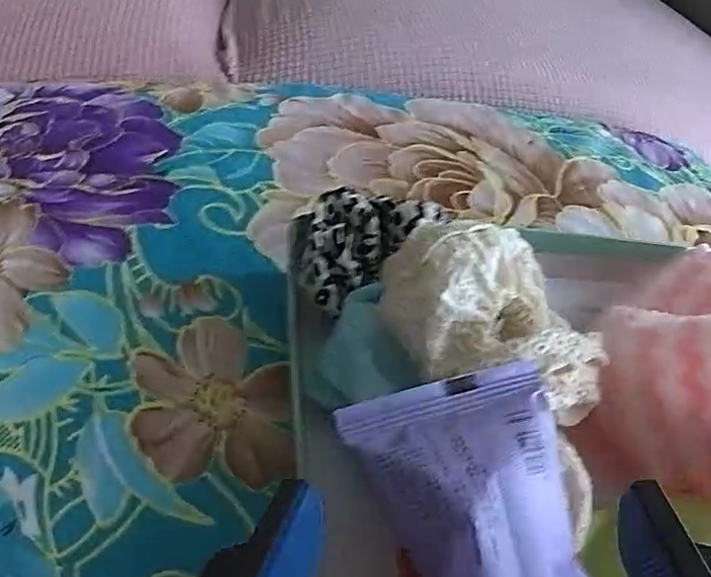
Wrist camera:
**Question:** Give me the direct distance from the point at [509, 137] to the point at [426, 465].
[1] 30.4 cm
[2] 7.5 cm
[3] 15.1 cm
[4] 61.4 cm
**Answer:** [1] 30.4 cm

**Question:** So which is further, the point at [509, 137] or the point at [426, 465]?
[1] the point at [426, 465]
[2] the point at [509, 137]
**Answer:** [2] the point at [509, 137]

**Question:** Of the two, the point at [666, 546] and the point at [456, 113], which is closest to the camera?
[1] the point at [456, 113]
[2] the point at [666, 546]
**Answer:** [2] the point at [666, 546]

